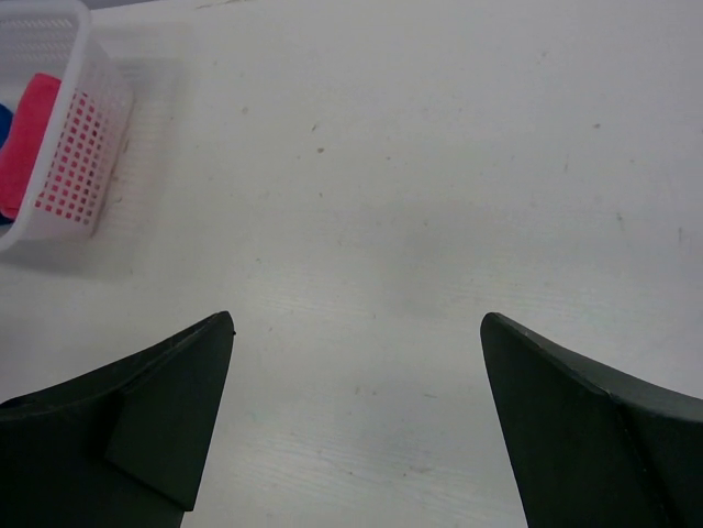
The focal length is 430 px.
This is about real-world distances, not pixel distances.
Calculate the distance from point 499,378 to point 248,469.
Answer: 330 millimeters
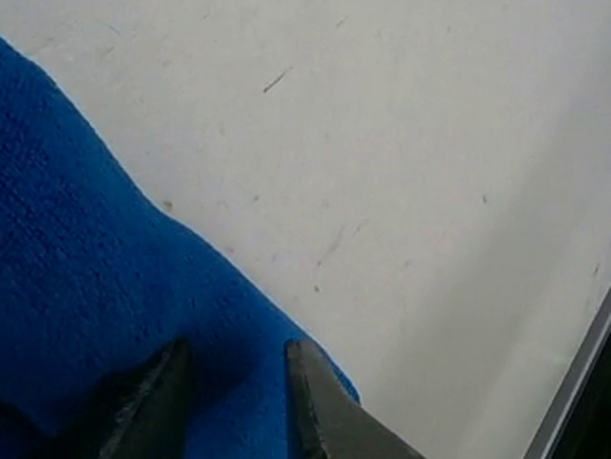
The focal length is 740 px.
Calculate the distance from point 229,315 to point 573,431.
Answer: 348 millimeters
